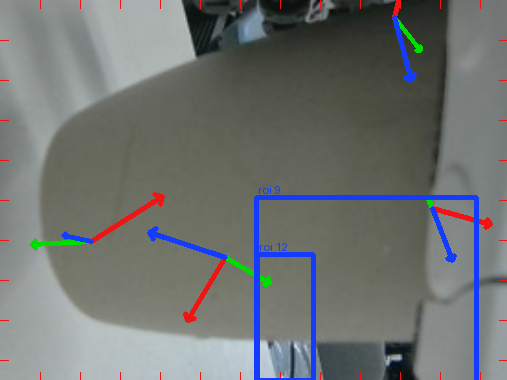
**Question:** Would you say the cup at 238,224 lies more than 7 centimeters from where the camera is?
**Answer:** Yes.

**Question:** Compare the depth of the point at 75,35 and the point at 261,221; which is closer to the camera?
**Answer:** The point at 261,221.

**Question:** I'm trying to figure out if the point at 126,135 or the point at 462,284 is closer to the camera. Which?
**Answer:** The point at 462,284.

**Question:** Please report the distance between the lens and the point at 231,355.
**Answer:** Around 44.2 centimeters.

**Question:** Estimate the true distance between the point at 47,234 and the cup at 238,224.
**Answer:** Around 5.1 centimeters.

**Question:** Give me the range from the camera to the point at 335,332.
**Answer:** Around 12.1 centimeters.

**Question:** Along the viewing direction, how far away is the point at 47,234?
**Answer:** Around 14.7 centimeters.

